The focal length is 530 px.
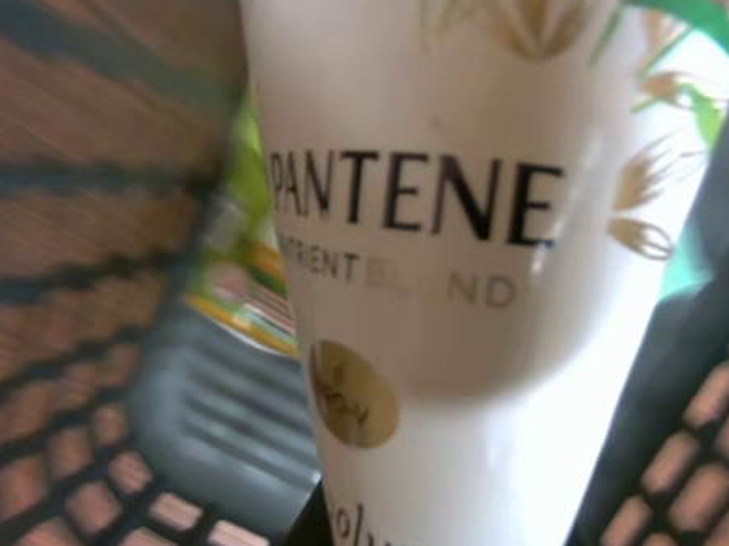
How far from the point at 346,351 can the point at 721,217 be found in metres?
0.221

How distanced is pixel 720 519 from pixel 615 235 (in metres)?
0.196

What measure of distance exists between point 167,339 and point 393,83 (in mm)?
219

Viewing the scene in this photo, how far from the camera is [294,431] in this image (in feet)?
0.859

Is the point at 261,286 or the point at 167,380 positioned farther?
the point at 167,380

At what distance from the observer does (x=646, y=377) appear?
23.0 centimetres

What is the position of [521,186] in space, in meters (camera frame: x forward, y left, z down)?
(0.045, -0.014, -0.008)

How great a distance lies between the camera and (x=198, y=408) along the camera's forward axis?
263 millimetres

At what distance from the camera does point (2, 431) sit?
0.553ft

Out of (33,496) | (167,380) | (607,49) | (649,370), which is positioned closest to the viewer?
(607,49)

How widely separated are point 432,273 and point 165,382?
232 mm

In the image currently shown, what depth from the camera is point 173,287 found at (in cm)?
22.3

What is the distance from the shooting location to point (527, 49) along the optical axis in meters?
0.041

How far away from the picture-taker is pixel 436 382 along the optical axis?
52 mm

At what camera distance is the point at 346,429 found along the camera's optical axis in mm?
58

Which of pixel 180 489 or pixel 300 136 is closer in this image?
pixel 300 136

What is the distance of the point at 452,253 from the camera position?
1.88 inches

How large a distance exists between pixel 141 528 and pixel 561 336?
0.240 metres

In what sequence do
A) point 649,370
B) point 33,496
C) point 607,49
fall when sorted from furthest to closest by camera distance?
point 649,370, point 33,496, point 607,49

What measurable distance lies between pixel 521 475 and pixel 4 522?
0.198 m

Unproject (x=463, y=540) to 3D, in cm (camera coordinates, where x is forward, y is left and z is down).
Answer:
(5.9, -1.1, 3.1)

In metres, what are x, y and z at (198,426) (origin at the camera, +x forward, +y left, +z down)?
(0.266, 0.080, 0.074)

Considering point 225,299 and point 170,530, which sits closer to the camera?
point 225,299
